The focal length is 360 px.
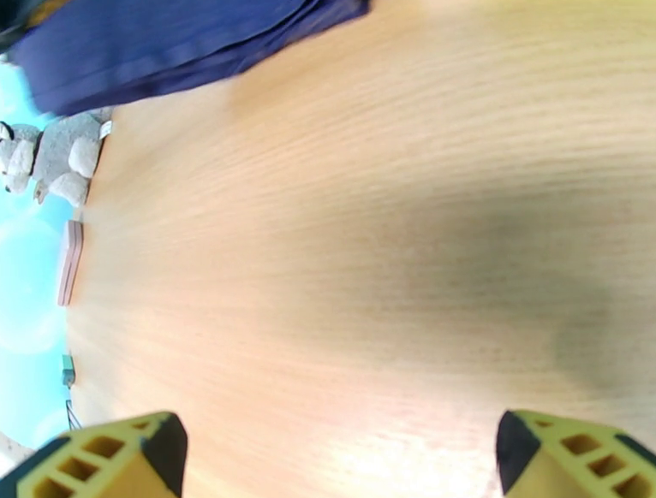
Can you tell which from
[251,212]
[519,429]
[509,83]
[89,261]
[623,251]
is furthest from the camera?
[89,261]

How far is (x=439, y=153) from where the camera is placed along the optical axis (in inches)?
5.89

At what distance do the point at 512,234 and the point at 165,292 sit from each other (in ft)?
0.84

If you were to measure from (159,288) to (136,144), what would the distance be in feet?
0.68

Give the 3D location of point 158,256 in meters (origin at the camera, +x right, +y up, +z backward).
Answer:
(-0.149, -0.005, -0.291)

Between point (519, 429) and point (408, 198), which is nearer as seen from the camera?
point (519, 429)

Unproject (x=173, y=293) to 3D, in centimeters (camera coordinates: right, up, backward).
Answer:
(-12.3, -3.4, -26.6)

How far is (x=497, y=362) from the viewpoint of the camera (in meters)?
0.12

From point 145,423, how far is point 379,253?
119mm

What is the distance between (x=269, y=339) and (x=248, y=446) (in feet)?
0.25

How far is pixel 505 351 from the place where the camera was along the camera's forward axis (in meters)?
0.12

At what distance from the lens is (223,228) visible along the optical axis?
0.23 metres

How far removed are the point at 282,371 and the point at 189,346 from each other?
96 millimetres

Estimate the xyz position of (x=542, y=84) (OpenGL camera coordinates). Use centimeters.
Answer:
(9.2, 7.3, -12.2)

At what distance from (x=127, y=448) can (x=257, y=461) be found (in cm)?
15.3

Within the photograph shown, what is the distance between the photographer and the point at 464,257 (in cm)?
13.8

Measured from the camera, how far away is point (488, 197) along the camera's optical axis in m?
0.13

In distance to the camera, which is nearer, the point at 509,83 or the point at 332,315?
the point at 509,83

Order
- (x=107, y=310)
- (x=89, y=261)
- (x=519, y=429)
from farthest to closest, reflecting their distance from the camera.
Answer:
(x=89, y=261) → (x=107, y=310) → (x=519, y=429)

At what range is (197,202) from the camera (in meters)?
0.26

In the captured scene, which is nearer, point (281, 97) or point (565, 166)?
point (565, 166)

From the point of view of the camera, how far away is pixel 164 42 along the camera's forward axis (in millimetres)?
212

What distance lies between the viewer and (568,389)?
0.339 ft
